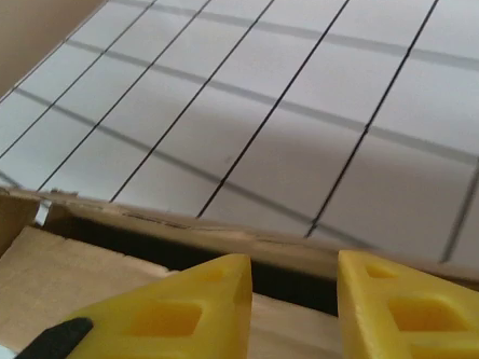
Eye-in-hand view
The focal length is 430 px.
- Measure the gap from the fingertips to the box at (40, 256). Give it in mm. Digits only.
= 162
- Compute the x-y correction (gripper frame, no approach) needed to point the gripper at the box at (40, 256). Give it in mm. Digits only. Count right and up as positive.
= (-118, -75)
